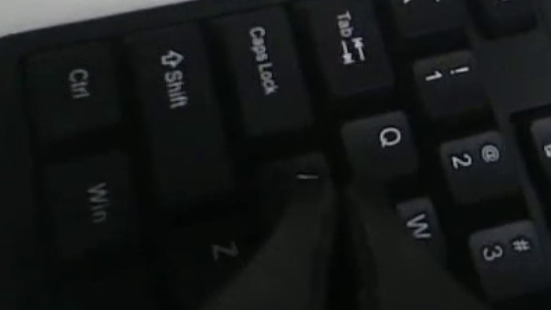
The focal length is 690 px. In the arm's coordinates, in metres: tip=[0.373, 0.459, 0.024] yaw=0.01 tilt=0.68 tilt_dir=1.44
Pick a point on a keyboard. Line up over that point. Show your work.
Keyboard: pixel (442, 76)
Where the gripper would land: (316, 271)
Offset right in the image ≈ 0.024 m
Offset up in the image ≈ 0.040 m
Image right, in the arm's axes = (cos(yaw), sin(yaw)) = (cos(0.01), sin(0.01)) = (1.000, 0.010)
Image up, in the arm's axes = (-sin(yaw), cos(yaw)) = (-0.010, 1.000)
Move = offset right * image right + offset up * image up = 0.024 * (1.000, 0.010) + 0.040 * (-0.010, 1.000) = (0.024, 0.040) m
Goal = tip + move = (0.373, 0.459) + (0.024, 0.040) = (0.397, 0.499) m
Length of the move = sqrt(0.024^2 + 0.040^2) = 0.047 m
Already lined up (within 0.02 m)? 0.047 >= 0.02, so no
